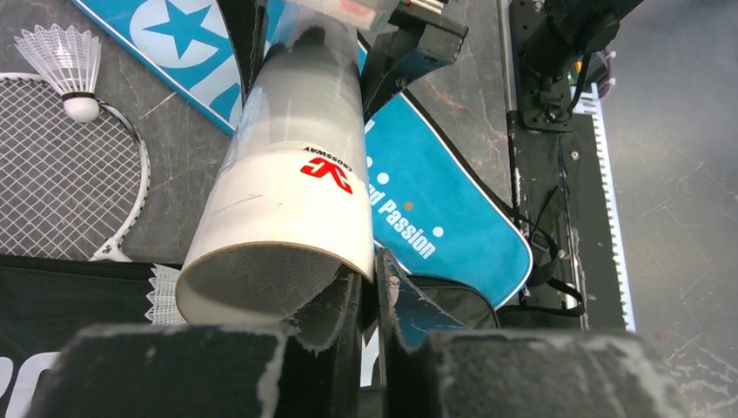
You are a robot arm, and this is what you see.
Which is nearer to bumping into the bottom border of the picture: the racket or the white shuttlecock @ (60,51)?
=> the racket
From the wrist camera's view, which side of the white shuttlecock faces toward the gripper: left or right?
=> right
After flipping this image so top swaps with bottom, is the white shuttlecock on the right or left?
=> left
